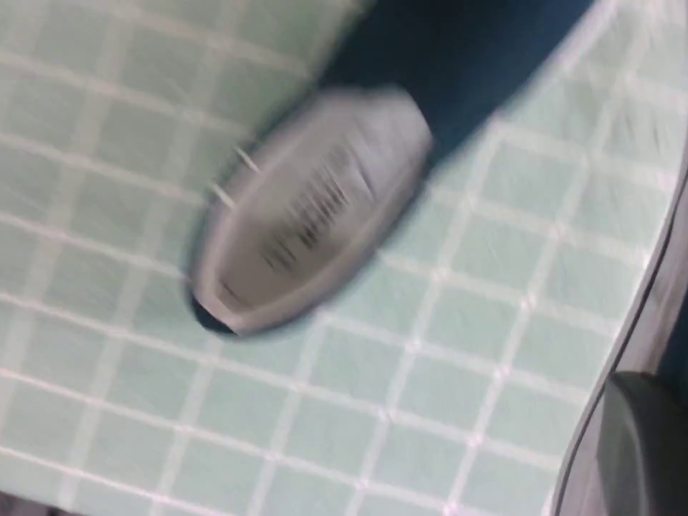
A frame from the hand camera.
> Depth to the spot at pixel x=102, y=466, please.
Roughly 35.5 cm
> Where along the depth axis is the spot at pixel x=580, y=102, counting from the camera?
Roughly 30.2 cm
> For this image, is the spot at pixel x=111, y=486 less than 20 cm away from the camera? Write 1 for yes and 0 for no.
0
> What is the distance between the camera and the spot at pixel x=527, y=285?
Roughly 31.3 cm
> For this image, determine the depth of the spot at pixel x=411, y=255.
Roughly 31.8 cm
